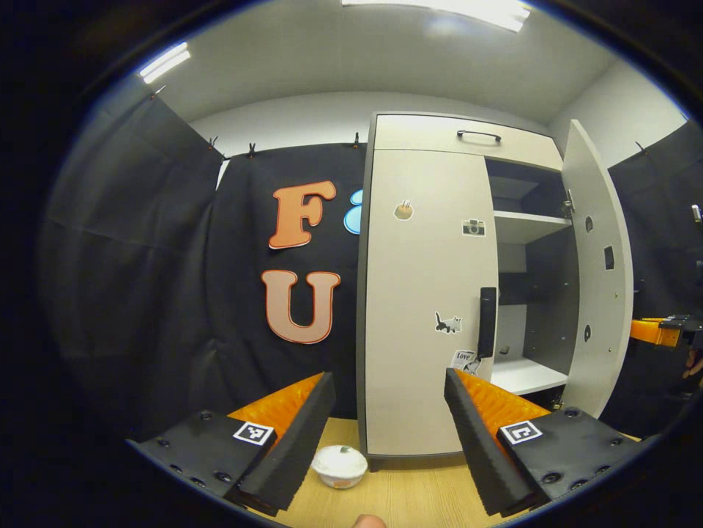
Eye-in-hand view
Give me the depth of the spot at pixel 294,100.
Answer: About 170.4 cm
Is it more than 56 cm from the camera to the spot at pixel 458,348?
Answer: No
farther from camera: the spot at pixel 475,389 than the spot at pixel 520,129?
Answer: No
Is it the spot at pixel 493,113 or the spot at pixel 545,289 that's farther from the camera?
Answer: The spot at pixel 493,113
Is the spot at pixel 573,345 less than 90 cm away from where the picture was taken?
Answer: Yes
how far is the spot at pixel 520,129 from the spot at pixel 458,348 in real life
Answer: About 68.2 cm
